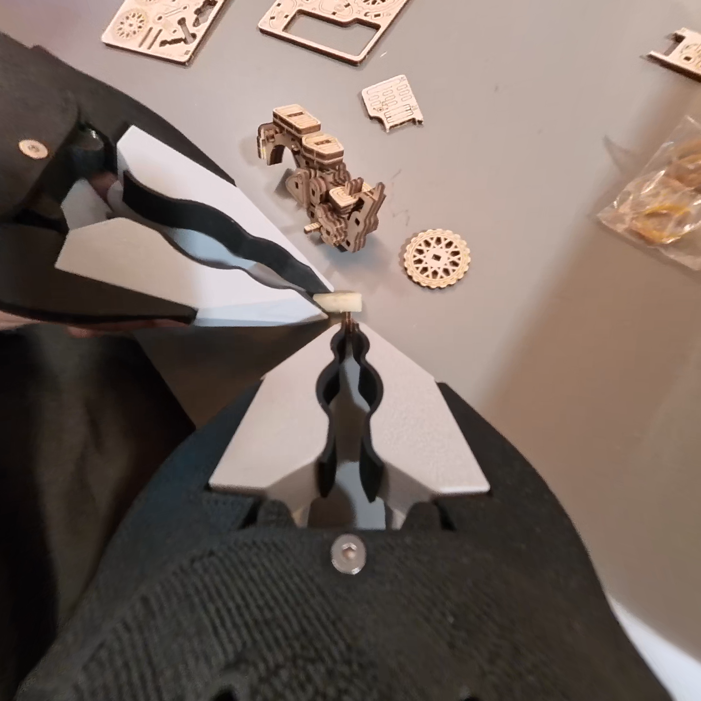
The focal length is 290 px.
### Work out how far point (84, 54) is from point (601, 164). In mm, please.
Going straight from point (84, 54) to point (601, 164) covers 384 mm.

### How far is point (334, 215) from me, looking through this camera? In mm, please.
Point (334, 215) sits 148 mm from the camera.

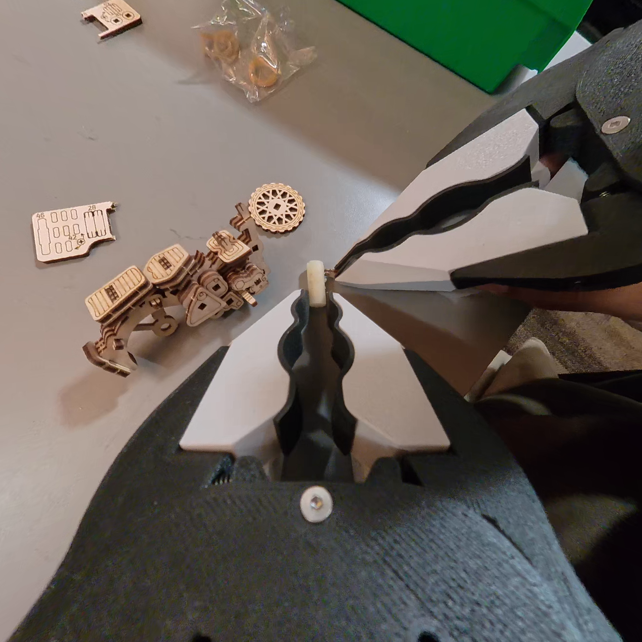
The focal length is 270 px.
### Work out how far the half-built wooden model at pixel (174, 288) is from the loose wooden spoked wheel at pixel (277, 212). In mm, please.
Going straight from the half-built wooden model at pixel (174, 288) to the loose wooden spoked wheel at pixel (277, 212) covers 79 mm.

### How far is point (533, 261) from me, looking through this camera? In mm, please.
Point (533, 261) sits 89 mm from the camera.

